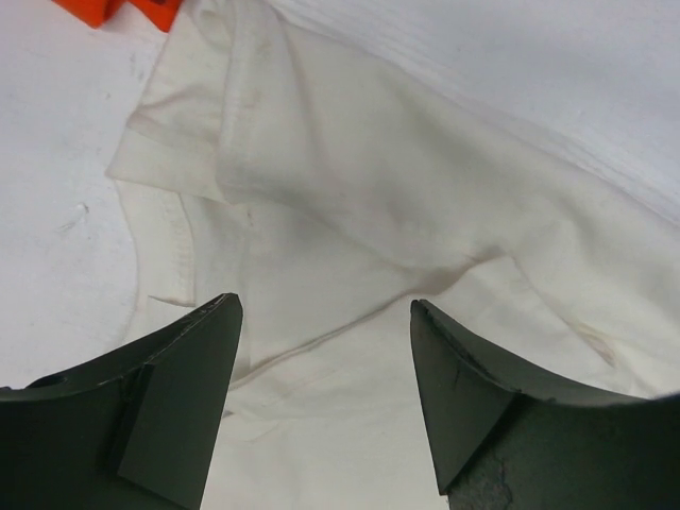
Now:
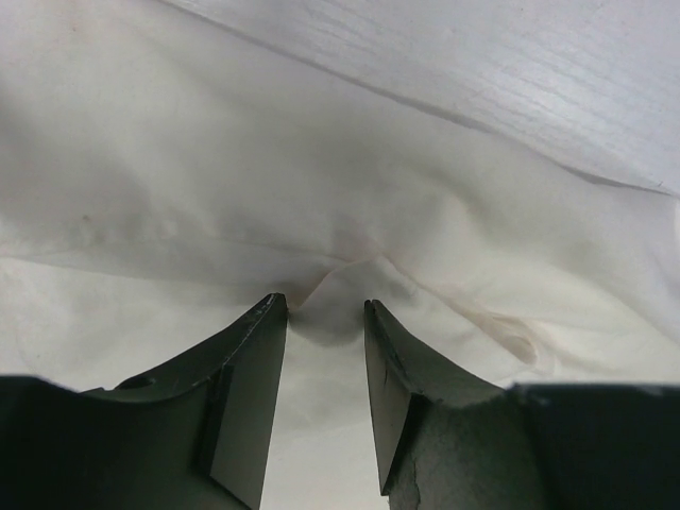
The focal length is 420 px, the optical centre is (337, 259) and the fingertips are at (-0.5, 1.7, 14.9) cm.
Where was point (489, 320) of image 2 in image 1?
[578, 330]
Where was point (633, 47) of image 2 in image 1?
out of view
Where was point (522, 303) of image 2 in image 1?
[607, 320]
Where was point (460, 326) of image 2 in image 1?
[558, 326]
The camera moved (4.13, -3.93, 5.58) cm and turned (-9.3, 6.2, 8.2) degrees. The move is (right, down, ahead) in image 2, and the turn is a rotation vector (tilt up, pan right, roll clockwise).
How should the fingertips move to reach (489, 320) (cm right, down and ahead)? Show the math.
Same point in image 1: (578, 330)
Lens distortion: small
Without the rotation = (578, 330) rotated by (9.3, -6.2, -8.2) degrees = (522, 230)
Disparity in y = 230 - 320 = -90 px
Pixels from centre = 230 - 259 = -29 px
Depth = (focal length × move down - pixels from centre × move ahead) / disparity = (420 × (-3.93) - (-29) × 5.58) / (-90) = (-1650.6 - (-161.82)) / (-90) = -1488.78 / (-90) = 16.5 cm
Right of the camera = (x - centre x) × depth / focal length = (489 - 337) × 16.5 / 420 = 6.0 cm
Down from the camera = (y - centre y) × depth / focal length = (320 - 259) × 16.5 / 420 = 2.4 cm
From the fingertips = (right, down, depth) - fingertips = (6.0, 2.4, 16.5) - (-0.5, 1.7, 14.9) = (6.5, 0.7, 1.6) cm
Would the fingertips close on that exact spot? no
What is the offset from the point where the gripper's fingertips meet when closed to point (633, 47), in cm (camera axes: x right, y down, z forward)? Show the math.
Same point in image 1: out of view, so can't triangulate
Estimated depth ≈ 13.1 cm
Right of the camera ≈ 9.4 cm
Down from the camera ≈ -6.7 cm
From the fingertips = (right, down, depth) - fingertips = (9.4, -6.7, 13.1) - (-0.5, 1.7, 14.9) = (9.9, -8.4, -1.8) cm
Would the fingertips close on that exact spot? no
